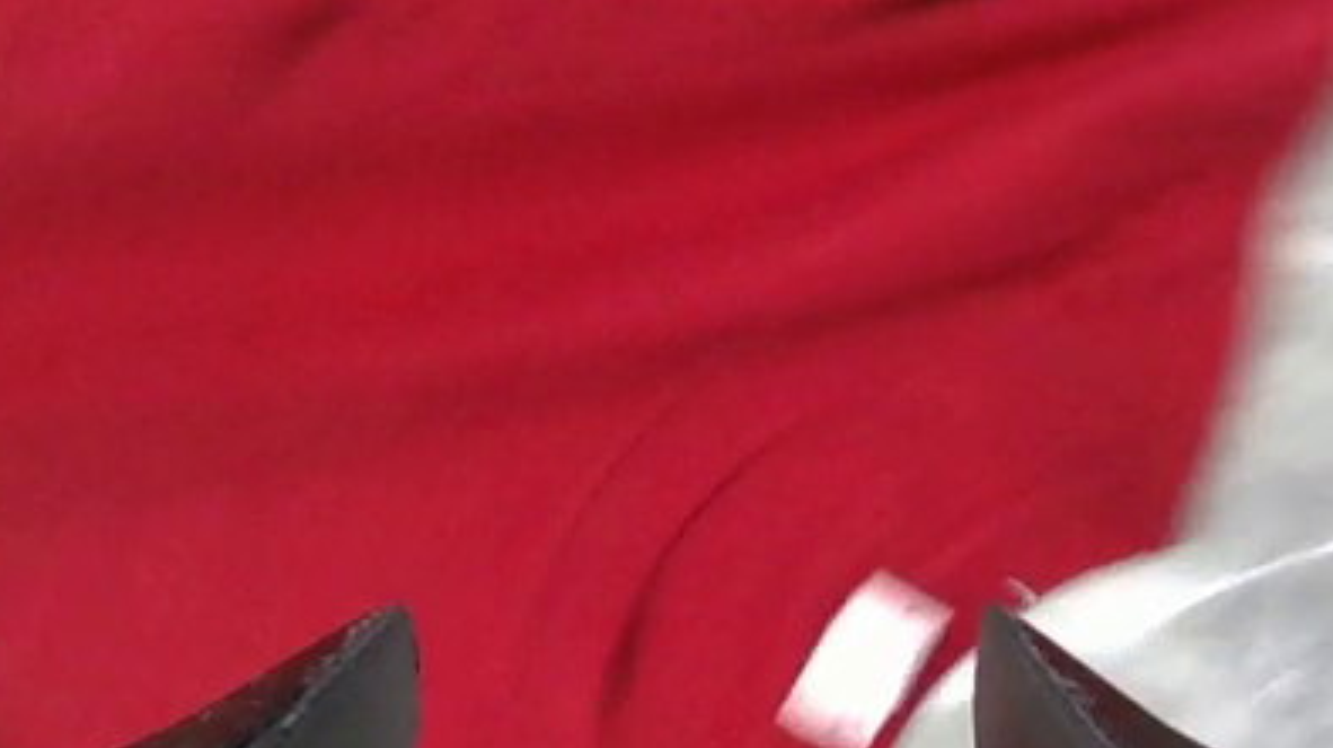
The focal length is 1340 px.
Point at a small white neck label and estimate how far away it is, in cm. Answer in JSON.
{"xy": [857, 678], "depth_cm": 29.9}
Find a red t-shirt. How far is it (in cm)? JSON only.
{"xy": [586, 164], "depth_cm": 27.7}
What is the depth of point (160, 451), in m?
0.295
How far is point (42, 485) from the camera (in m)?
0.298
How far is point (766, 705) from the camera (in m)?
0.301
